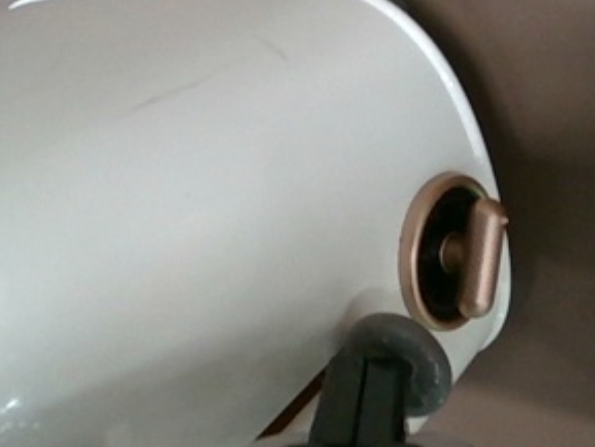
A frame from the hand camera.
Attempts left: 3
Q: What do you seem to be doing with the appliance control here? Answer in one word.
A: Turning
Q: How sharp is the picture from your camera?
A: The picture is rather soft and grainy, without much fine detail.
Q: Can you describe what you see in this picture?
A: A dark gripper is close to a copper-coloured knob on a glossy, pale, rounded surface, with a brownish background behind it.
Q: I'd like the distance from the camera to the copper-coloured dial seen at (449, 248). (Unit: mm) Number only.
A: 194
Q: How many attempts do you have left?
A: I have 3 attempts left.
